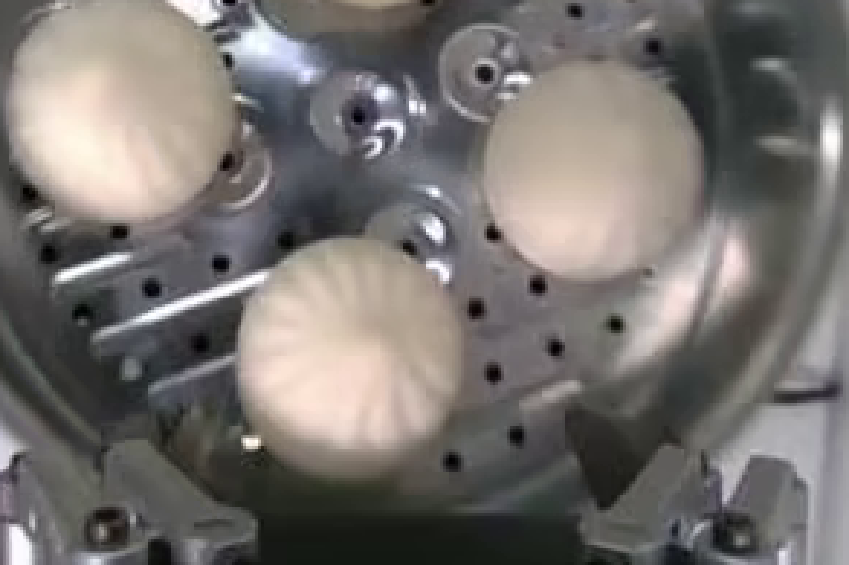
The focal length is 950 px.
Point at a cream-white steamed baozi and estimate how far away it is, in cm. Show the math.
Location: (117, 97)
Opposite edges: (7, 107), (236, 107)
Size in pixels = 236 - 7 = 229 px
Physical size ≈ 7.3 cm
Distance = focal length × physical size / size in pixels = 950 × 7.3 / 229 = 30.3 cm
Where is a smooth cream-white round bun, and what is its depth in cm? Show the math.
Location: (349, 337)
Opposite edges: (350, 239), (350, 479)
Size in pixels = 479 - 239 = 240 px
Physical size ≈ 7.3 cm
Distance = focal length × physical size / size in pixels = 950 × 7.3 / 240 = 28.9 cm
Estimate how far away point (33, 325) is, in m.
0.32
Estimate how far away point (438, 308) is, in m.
0.29
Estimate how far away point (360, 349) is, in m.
0.28
